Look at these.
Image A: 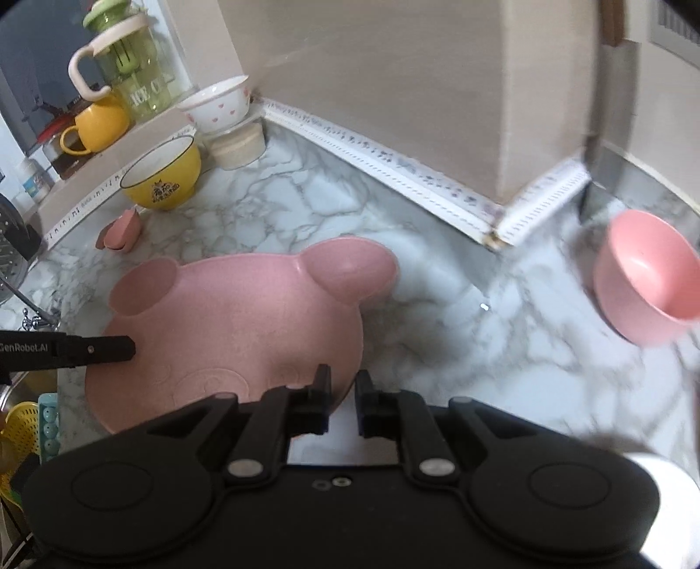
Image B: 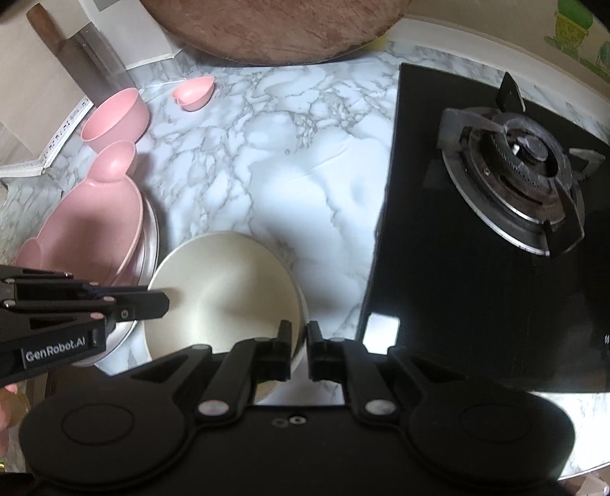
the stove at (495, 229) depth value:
8.5 in
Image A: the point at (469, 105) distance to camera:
6.3 in
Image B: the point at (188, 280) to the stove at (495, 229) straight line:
10.3 in
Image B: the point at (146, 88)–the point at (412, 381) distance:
23.9 in
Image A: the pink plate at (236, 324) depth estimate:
8.4 in
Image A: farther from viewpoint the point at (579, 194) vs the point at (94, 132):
The point at (94, 132)
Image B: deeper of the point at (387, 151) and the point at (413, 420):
The point at (387, 151)
